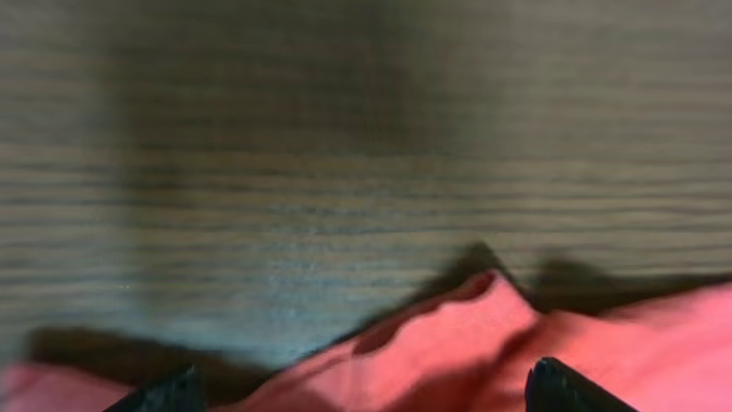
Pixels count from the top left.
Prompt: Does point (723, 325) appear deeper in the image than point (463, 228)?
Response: Yes

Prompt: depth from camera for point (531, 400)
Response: 9.3 cm

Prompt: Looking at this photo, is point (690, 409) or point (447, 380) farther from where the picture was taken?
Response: Point (690, 409)

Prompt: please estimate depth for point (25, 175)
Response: 12.5 cm

